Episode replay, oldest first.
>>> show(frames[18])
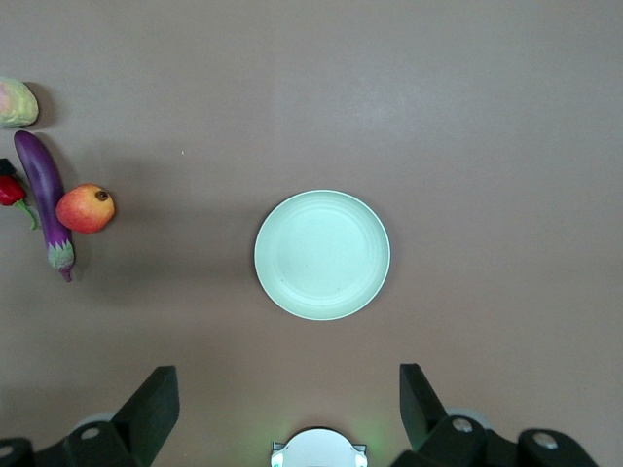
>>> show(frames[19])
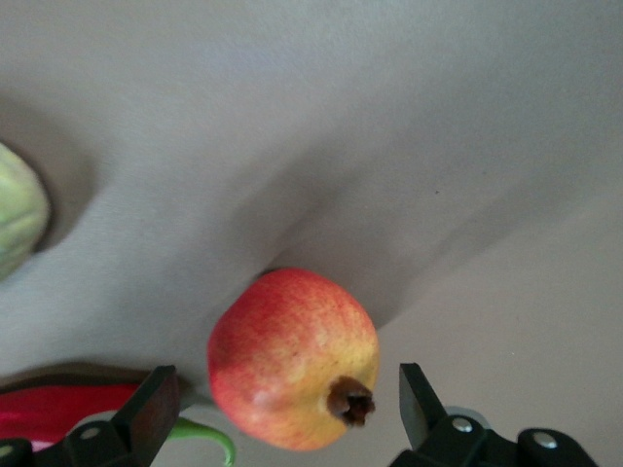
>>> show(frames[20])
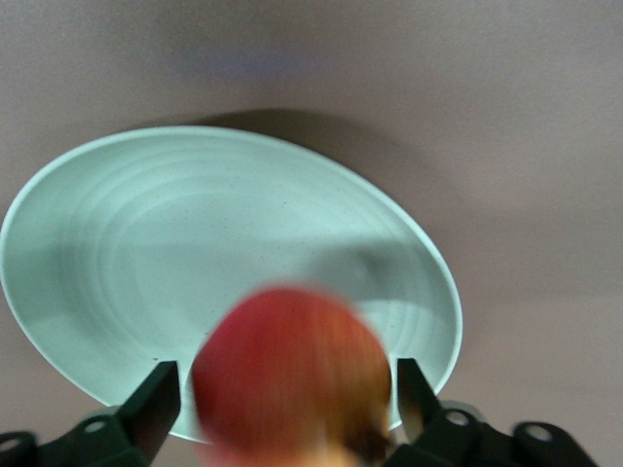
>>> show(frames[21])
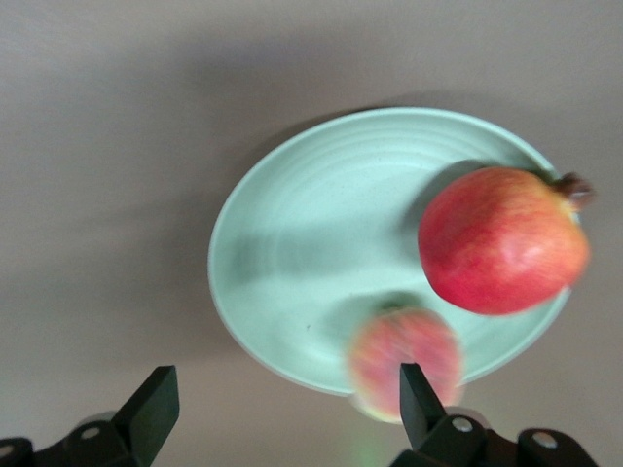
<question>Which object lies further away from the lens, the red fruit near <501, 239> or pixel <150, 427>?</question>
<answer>the red fruit near <501, 239></answer>
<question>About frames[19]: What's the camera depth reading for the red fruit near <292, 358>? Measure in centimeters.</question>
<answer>15.1 centimeters</answer>
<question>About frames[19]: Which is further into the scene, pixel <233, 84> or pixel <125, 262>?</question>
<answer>pixel <125, 262></answer>
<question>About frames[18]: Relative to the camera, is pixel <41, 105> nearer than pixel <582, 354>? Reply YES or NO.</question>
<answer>YES</answer>
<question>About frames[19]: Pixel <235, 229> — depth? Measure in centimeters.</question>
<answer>19.1 centimeters</answer>
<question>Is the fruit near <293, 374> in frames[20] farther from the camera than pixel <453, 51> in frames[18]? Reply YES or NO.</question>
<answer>NO</answer>
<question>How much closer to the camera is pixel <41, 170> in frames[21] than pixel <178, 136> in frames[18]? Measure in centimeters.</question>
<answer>36.5 centimeters</answer>
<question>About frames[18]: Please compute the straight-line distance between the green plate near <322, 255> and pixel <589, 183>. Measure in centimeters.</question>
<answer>45.9 centimeters</answer>
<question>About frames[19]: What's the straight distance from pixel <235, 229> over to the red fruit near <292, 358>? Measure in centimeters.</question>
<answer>7.3 centimeters</answer>
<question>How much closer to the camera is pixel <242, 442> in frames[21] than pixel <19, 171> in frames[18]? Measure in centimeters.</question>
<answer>21.4 centimeters</answer>
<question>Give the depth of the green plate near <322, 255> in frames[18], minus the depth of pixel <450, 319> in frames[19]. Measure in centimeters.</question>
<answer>41.9 centimeters</answer>
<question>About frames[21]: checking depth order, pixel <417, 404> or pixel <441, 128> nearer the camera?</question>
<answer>pixel <417, 404></answer>
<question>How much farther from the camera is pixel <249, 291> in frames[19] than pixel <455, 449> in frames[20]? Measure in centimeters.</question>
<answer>8.7 centimeters</answer>
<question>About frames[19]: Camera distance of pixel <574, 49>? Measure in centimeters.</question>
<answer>17.2 centimeters</answer>
